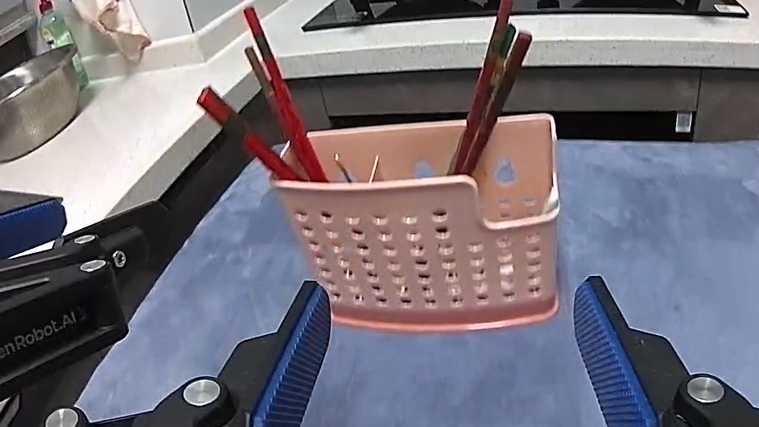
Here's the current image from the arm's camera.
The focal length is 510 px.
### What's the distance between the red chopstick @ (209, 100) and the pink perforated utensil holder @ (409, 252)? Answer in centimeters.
16.0

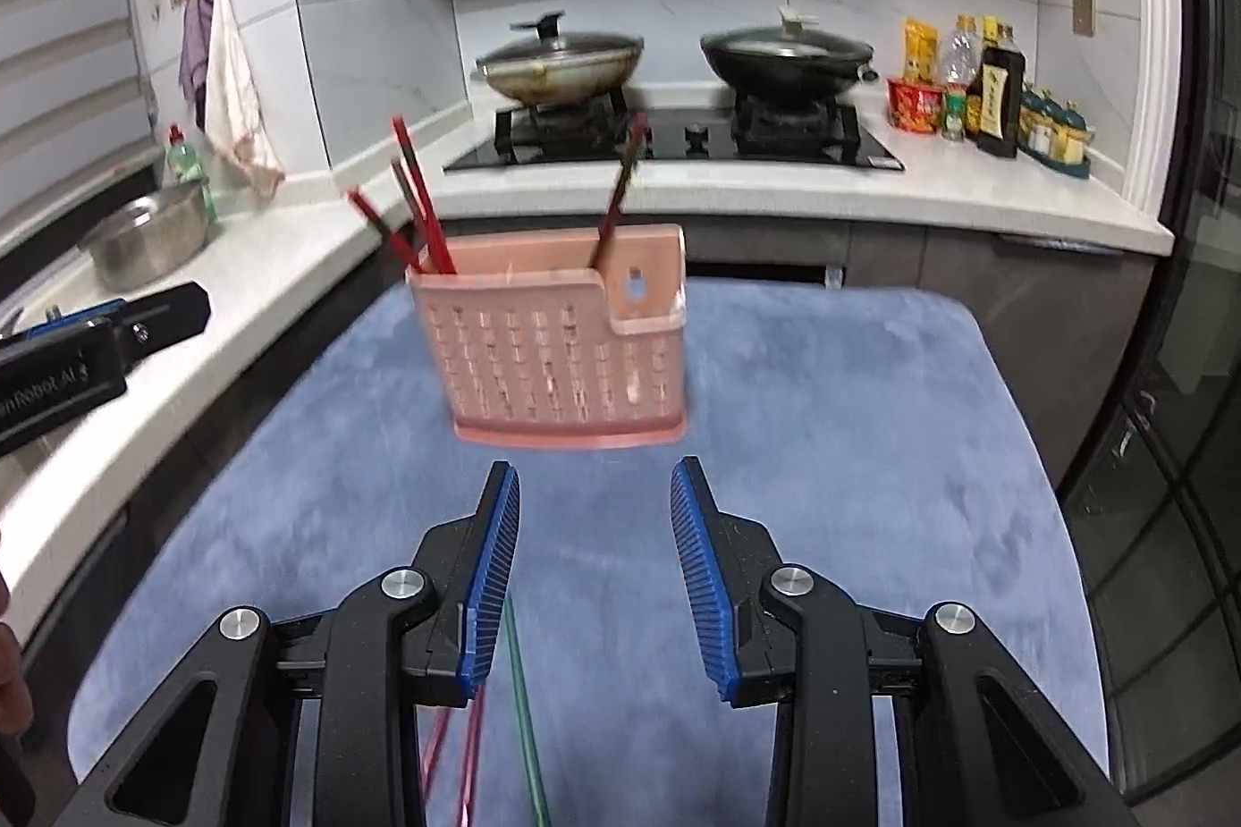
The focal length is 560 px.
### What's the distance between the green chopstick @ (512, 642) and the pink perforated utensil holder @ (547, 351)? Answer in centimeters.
19.0

